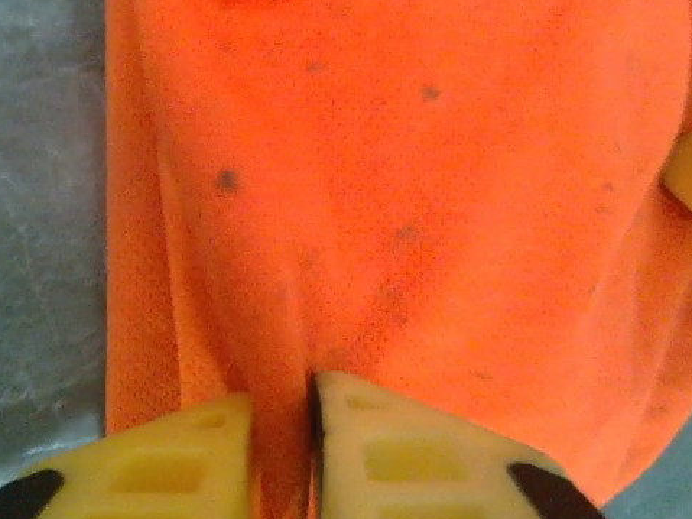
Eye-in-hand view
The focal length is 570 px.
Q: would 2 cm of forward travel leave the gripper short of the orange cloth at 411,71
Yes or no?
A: yes
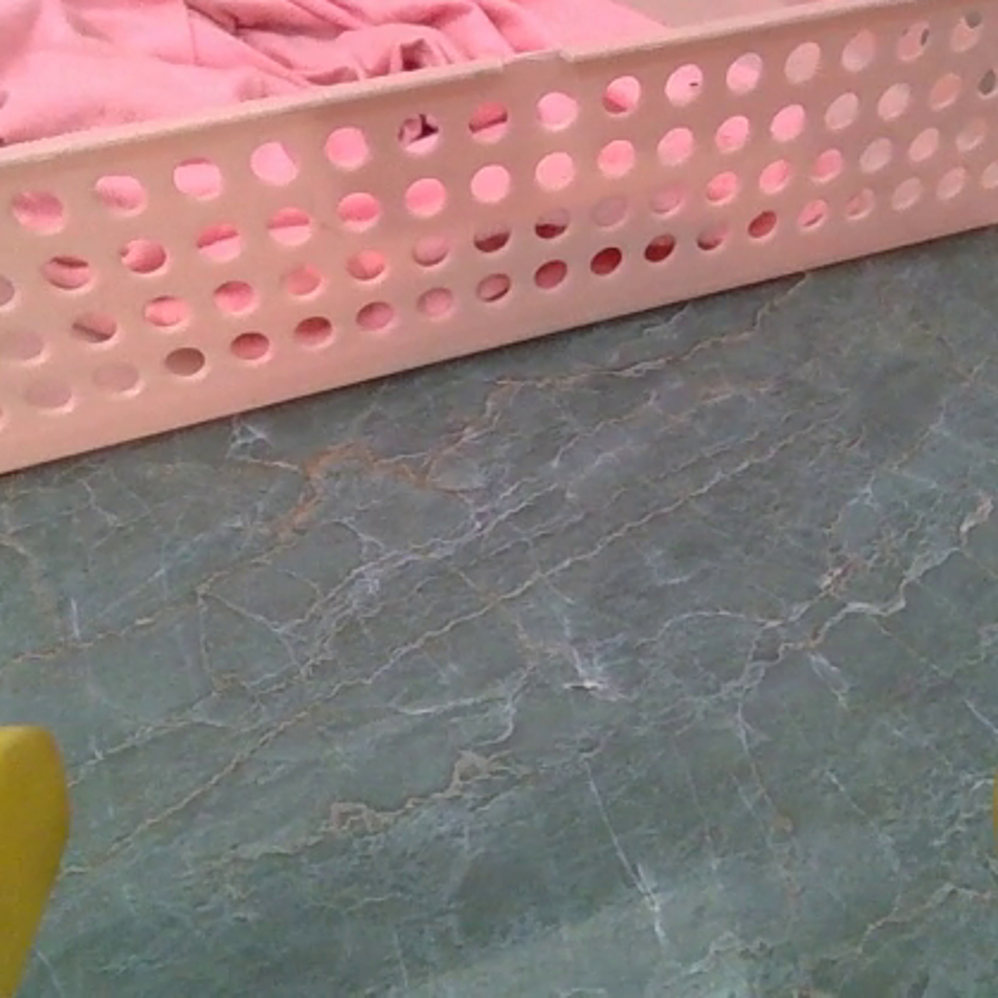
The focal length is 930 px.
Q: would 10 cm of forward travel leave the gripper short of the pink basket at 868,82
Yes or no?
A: yes
